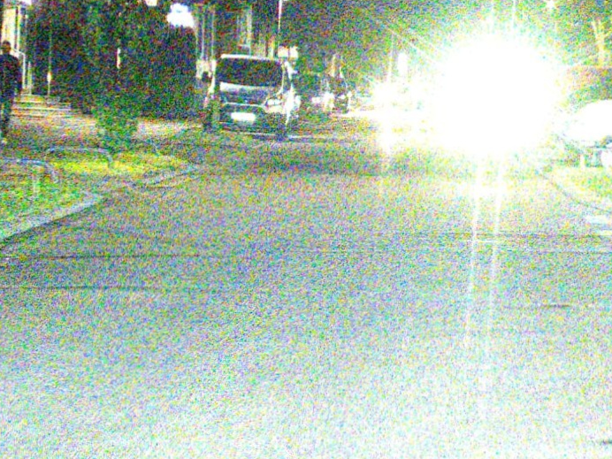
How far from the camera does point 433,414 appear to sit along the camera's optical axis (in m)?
13.6

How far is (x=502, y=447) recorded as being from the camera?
12501 millimetres

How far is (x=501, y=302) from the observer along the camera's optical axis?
2038 cm

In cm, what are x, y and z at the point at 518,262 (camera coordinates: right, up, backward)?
(177, -27, -2513)

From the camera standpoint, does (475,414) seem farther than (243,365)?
No

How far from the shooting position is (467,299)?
20.9m

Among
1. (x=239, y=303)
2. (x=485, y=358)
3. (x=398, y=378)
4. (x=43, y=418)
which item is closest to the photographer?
(x=43, y=418)

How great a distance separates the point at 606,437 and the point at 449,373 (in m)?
2.73

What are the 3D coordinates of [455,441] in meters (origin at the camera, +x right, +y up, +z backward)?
(0.62, -0.87, -12.56)

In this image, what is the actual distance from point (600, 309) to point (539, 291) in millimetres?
1341

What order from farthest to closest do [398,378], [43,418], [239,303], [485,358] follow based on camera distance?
[239,303]
[485,358]
[398,378]
[43,418]

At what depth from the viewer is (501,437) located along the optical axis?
12823mm

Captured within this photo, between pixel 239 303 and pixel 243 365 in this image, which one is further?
pixel 239 303

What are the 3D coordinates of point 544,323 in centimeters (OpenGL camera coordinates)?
(148, -58, -1882)

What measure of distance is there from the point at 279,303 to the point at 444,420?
6774 millimetres

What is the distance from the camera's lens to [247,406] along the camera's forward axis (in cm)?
1395

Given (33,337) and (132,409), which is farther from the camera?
(33,337)

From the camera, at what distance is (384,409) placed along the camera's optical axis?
45.5 feet

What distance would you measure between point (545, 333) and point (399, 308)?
216 centimetres

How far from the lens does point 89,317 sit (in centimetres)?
1902

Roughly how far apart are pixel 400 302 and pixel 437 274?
2880 mm

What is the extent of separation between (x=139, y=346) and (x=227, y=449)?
4.83 meters

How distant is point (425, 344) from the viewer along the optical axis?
17.3 m
